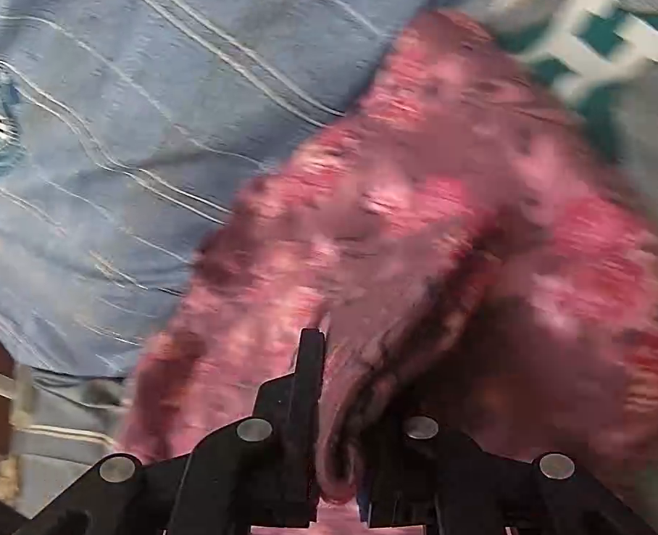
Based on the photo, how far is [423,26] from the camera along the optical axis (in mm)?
167

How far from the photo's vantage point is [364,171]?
184mm

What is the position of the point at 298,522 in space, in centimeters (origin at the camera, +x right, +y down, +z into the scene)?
(-0.6, 4.8, 7.4)

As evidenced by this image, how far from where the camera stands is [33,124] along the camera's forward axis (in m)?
0.368

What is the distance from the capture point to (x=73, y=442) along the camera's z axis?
59.4 cm

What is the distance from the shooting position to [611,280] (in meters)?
0.086

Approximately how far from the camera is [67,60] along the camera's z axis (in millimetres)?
321

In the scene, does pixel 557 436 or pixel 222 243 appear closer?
pixel 557 436

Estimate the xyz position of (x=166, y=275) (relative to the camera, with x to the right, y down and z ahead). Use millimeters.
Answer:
(-177, 11, 465)

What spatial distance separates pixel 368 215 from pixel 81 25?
0.317 m

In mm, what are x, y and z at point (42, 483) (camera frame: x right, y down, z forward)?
(-467, 371, 564)

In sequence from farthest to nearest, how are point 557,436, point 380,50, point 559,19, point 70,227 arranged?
point 70,227 > point 380,50 > point 559,19 > point 557,436

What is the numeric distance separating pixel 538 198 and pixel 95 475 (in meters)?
0.119

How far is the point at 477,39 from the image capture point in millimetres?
149

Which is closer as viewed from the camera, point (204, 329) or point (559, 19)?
point (559, 19)

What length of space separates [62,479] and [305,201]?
0.638 metres

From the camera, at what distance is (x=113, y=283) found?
19.15 inches

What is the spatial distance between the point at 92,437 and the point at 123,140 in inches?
19.29

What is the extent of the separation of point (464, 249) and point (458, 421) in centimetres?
4.5

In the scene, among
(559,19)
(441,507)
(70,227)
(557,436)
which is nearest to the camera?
(441,507)

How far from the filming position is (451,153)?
141 mm

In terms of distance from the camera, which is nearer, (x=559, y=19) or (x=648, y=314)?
(x=648, y=314)

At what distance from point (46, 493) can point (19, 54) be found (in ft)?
2.105
